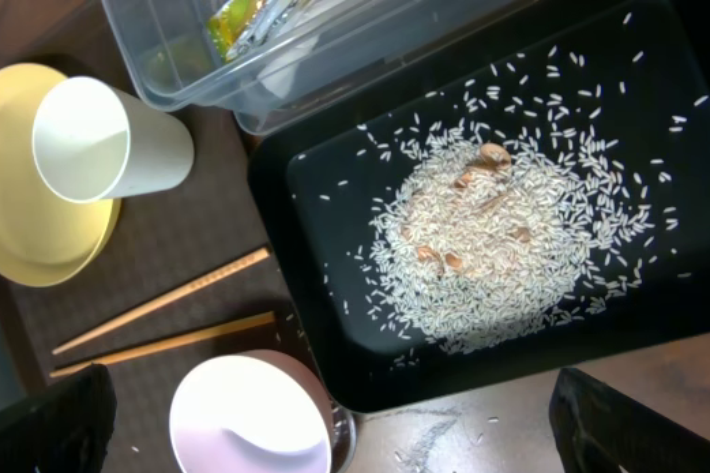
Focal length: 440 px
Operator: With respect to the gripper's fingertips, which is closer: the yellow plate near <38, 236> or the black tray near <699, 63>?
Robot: The black tray.
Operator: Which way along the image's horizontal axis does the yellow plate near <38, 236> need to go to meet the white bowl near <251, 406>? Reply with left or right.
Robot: Right.
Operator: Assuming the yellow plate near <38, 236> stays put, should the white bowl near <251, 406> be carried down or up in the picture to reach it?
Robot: Up.
